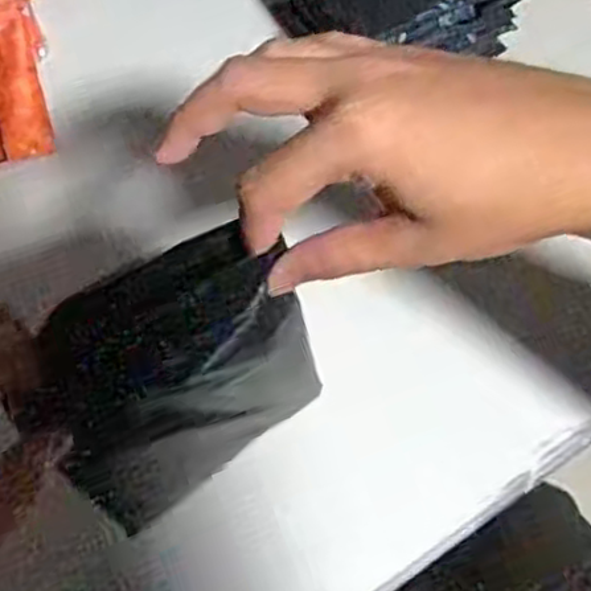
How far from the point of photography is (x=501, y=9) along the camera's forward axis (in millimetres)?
574

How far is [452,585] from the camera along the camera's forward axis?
2.092 feet

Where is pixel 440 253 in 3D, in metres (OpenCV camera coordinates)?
(0.051, -0.016, 0.299)

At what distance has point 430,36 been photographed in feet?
1.874

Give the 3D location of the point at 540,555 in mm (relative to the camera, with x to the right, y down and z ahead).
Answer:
(169, 175, 633)

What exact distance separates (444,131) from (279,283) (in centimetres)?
9.0

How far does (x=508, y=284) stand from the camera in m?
0.530

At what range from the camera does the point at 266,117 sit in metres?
0.308

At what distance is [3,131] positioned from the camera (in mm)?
572

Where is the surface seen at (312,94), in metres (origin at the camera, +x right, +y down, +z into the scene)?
(0.006, -0.073, 0.296)

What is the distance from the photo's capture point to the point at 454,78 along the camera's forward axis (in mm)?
296

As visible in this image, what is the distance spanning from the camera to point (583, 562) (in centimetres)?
63.2

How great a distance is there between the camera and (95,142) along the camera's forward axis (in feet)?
1.938
